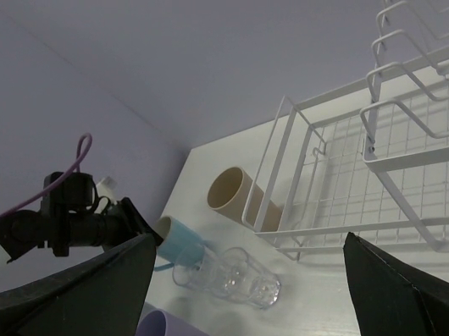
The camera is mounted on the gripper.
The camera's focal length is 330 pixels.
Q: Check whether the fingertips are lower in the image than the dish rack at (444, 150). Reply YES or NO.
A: YES.
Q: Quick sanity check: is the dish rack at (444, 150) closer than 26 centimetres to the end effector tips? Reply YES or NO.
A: YES.
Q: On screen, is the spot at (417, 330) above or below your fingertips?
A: Below.
